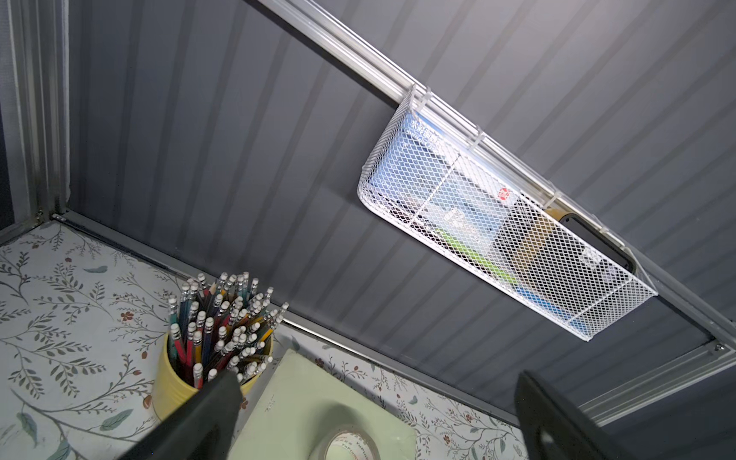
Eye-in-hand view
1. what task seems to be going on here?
a gripper seems to be hovering over a desk, maybe about to pick up or sort some supplies.
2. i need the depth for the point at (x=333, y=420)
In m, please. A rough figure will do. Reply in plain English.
Seen from the camera, the point at (x=333, y=420) lies at a depth of 0.46 metres.
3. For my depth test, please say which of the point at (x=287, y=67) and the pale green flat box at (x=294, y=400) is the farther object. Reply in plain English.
Of the two, the point at (x=287, y=67) and the pale green flat box at (x=294, y=400), the farther is the pale green flat box at (x=294, y=400).
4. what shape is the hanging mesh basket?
a long rectangular box
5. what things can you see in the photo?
there's a yellow pot full of pencils, a white mesh basket hanging on a grey wall, a pale green flat item, a roll of tape and dark gripper fingers.
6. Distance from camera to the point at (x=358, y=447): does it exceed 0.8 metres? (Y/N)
N
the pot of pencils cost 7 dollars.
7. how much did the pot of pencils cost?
7 dollars
